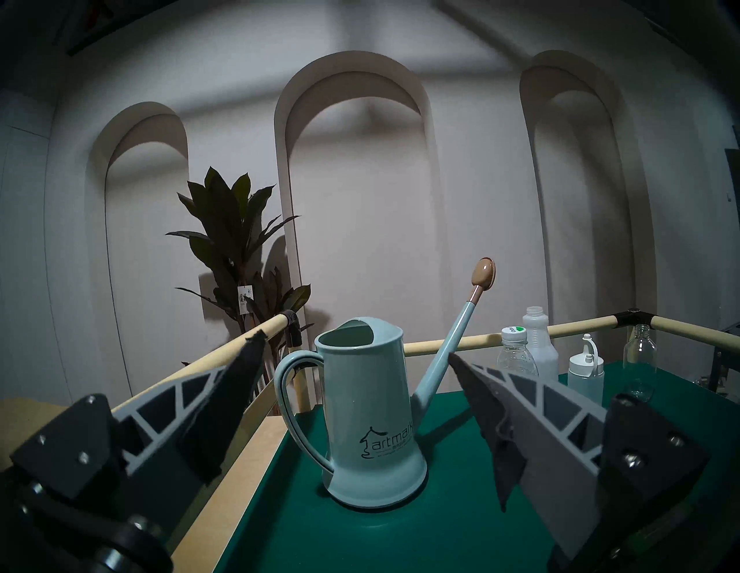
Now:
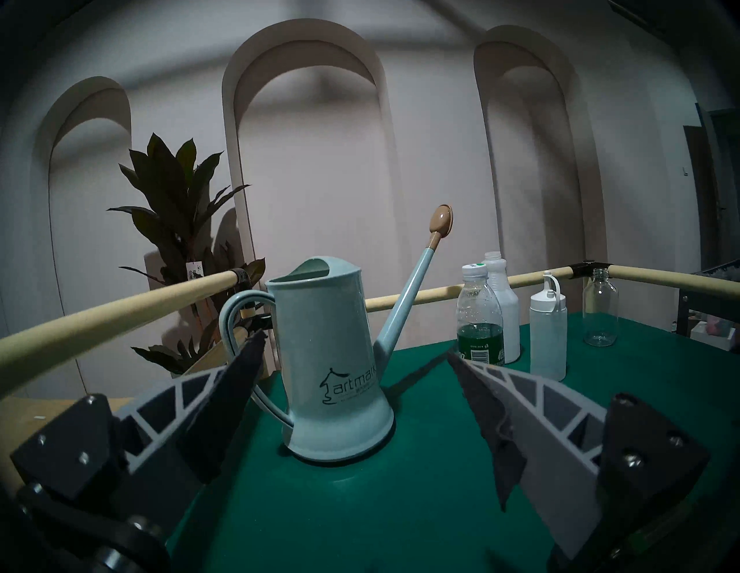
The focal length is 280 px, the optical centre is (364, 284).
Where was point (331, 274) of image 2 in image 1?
[375, 342]
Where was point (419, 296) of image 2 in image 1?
[459, 345]
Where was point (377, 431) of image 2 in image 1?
[411, 483]
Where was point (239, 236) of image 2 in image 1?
[287, 262]
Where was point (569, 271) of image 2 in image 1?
[613, 320]
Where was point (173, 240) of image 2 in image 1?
[226, 264]
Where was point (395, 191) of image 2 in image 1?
[438, 219]
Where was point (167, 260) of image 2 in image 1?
[220, 283]
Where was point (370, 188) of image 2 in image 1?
[413, 217]
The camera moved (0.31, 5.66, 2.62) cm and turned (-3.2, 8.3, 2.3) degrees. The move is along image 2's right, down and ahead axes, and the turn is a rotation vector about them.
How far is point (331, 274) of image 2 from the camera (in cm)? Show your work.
In image 1: (375, 342)
Lens distortion: small
Without the rotation = (375, 342) rotated by (3.2, -8.3, -2.3) degrees = (336, 326)
Shift in y = 326 - 274 = 52 px
Pixels from centre = 326 - 284 = 42 px
Depth = (focal length * move down - pixels from centre * move ahead) / shift = (280 * 5.66 - 42 * 2.62) / 52 = (1584.8 - 110.04) / 52 = 1474.76 / 52 = 28.4 cm
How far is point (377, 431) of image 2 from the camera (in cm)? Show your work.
In image 1: (411, 483)
Lens distortion: too large to triangulate
Depth ≈ 31.2 cm
